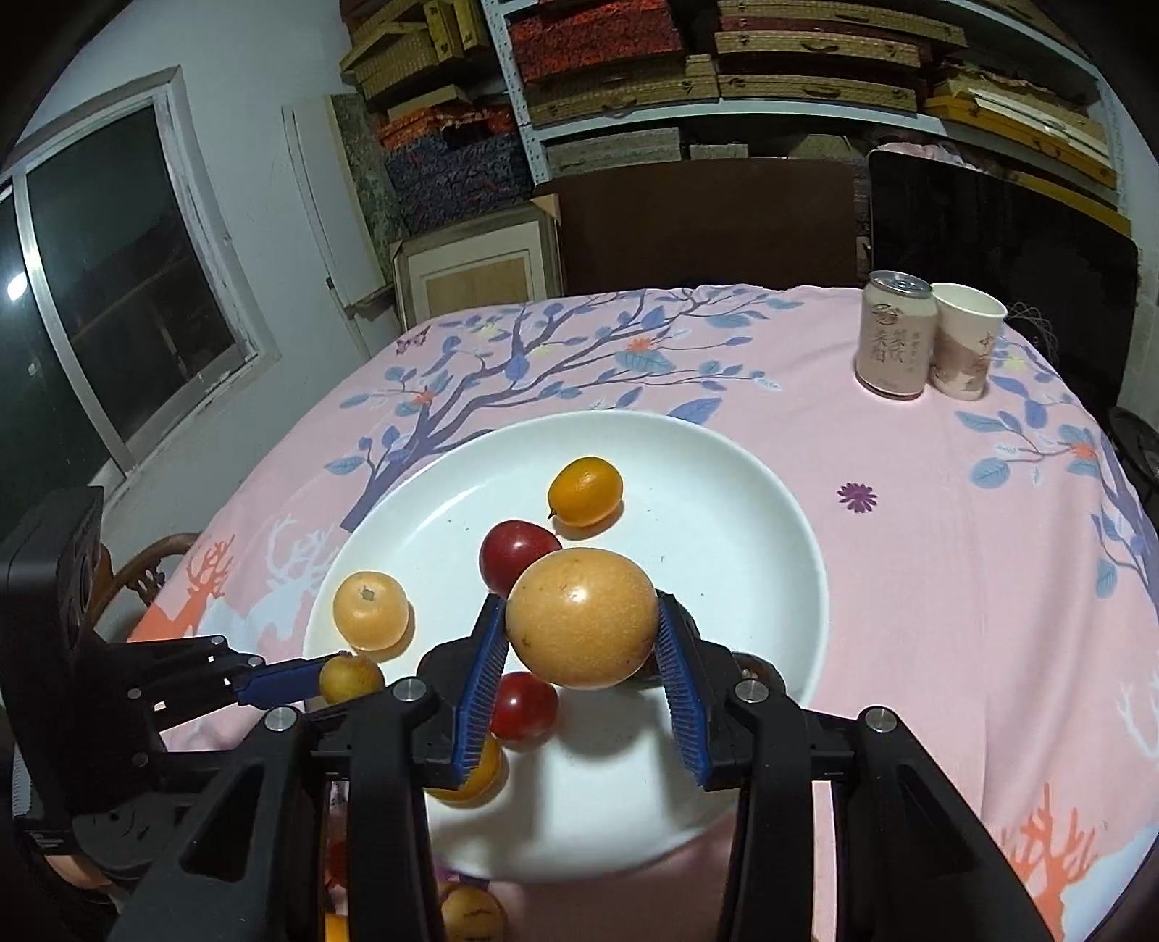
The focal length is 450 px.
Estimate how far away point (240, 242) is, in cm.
86.4
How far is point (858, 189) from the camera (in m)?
0.759
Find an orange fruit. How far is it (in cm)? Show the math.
Position in the image: (585, 492)
Endpoints: (557, 518), (614, 467)
Size in the image = sqrt((614 - 557)**2 + (518 - 467)**2) = 76 px
Real size ~ 4.0 cm
Distance = focal length * real size / size in the image = 450 * 4.0 / 76 = 23.7 cm
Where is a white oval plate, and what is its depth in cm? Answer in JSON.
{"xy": [605, 796], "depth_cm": 14.2}
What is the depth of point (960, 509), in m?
0.197
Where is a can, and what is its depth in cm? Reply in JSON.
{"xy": [899, 309], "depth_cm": 24.1}
